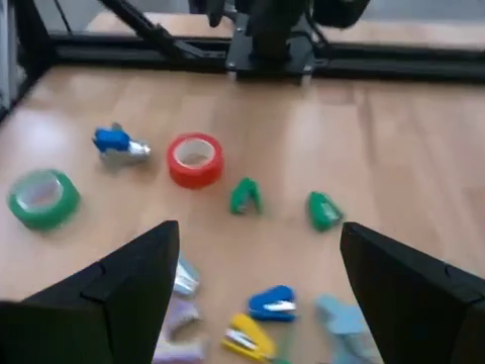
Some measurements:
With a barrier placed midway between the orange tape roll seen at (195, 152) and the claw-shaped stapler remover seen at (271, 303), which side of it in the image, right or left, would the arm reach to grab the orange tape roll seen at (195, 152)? left
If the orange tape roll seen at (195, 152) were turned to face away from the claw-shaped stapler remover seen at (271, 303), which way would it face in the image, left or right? left
